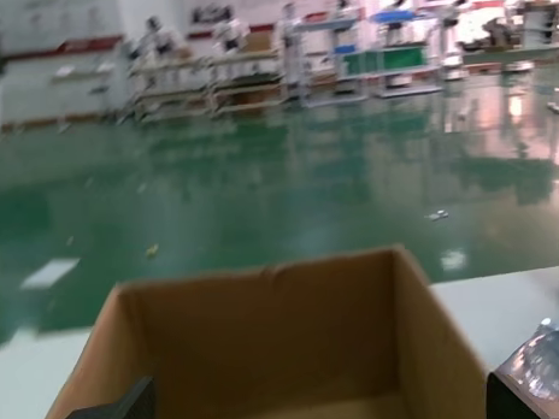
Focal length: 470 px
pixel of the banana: not in this picture
depth at point (359, 6) (centimetres): 673
front-most of point (452, 272), point (423, 167): point (452, 272)
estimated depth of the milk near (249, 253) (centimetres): not in the image
